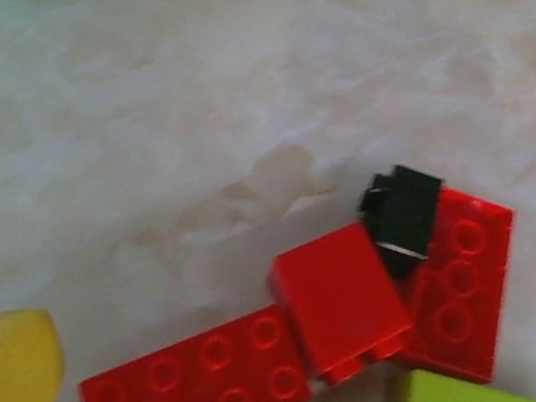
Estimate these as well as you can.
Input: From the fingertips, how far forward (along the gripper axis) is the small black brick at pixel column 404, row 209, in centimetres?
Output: 10.5
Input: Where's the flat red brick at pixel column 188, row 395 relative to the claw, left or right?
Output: left
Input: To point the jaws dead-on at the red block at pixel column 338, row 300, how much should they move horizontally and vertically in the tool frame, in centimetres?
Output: left: 0.5, down: 5.9
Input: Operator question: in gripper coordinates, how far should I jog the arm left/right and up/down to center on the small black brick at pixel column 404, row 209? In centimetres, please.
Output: right: 1.8, down: 4.4
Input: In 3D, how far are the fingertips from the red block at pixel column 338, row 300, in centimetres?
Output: 9.6
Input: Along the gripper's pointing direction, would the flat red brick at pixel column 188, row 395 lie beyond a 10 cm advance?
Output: No
